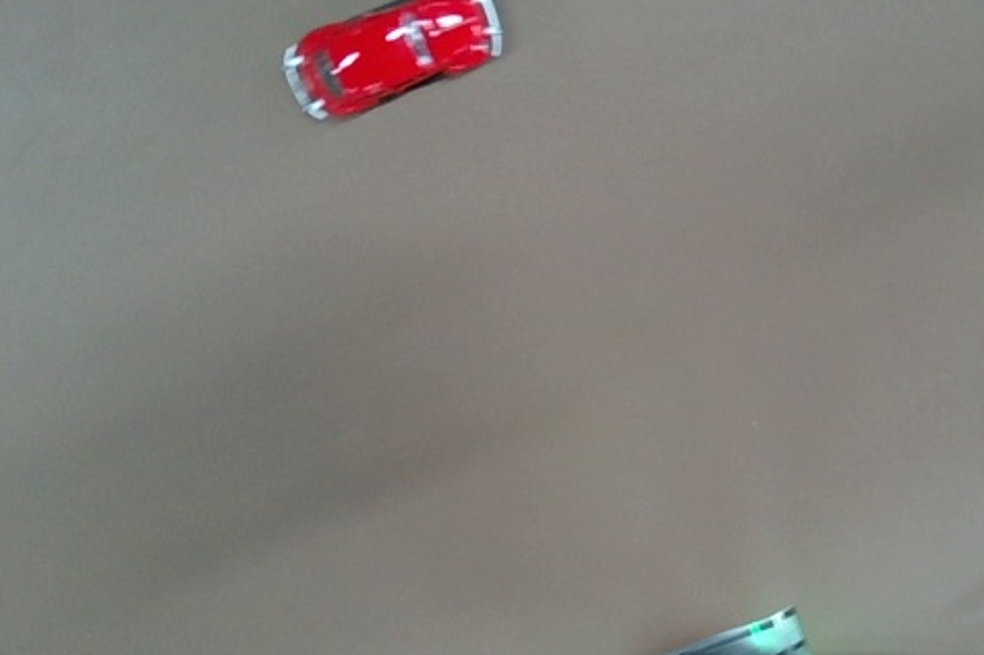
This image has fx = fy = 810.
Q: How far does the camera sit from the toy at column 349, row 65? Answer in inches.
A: 16.9 inches
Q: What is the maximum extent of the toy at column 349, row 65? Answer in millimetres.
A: 122 millimetres
